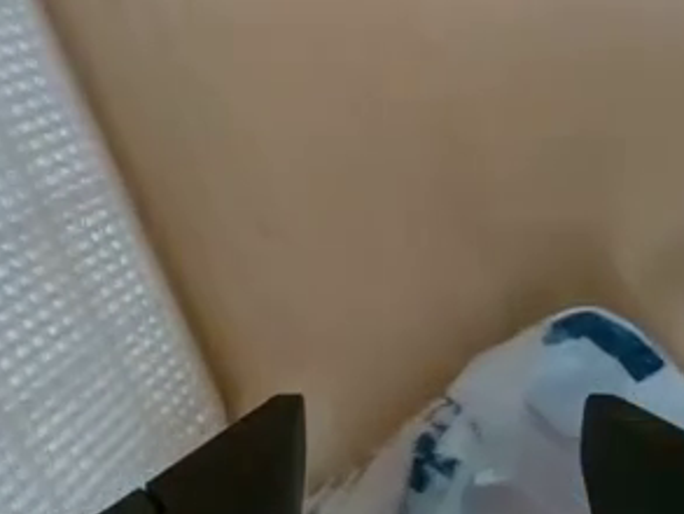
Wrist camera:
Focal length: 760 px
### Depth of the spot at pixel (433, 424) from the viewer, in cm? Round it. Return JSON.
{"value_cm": 12}

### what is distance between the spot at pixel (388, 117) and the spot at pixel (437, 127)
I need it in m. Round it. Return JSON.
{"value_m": 0.01}

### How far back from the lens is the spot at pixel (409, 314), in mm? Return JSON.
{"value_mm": 141}

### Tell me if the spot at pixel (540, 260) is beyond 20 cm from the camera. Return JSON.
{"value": false}

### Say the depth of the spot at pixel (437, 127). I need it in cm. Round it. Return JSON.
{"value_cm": 12}

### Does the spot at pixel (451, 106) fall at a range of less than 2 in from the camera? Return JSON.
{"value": false}

